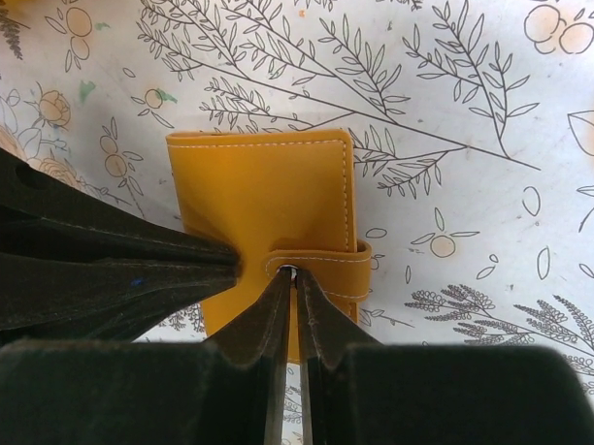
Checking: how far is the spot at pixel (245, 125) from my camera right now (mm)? 152
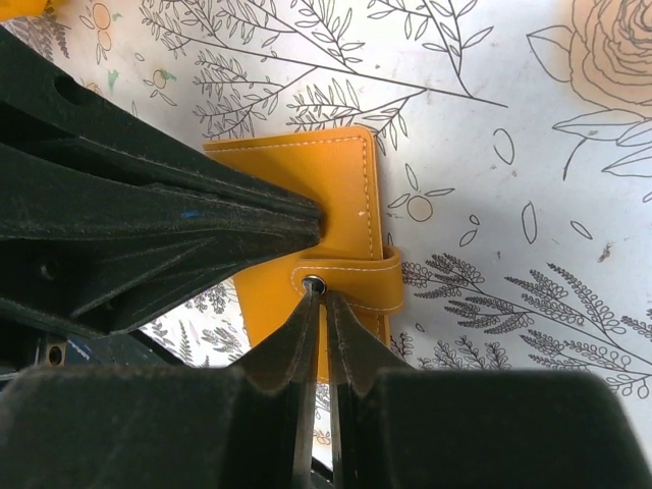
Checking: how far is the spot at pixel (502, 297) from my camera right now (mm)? 135
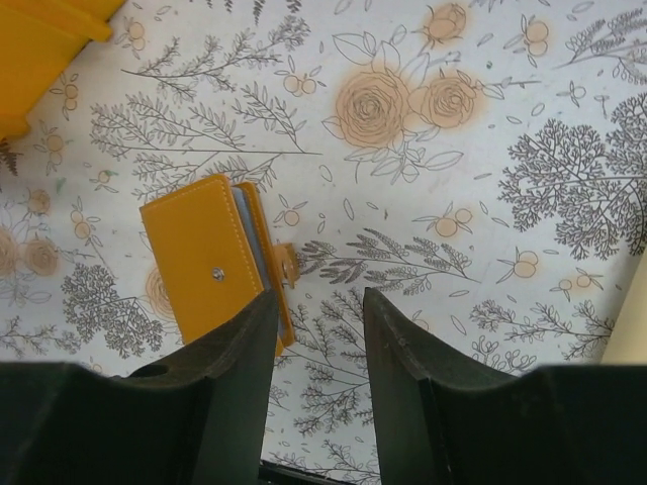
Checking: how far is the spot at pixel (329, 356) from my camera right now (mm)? 248
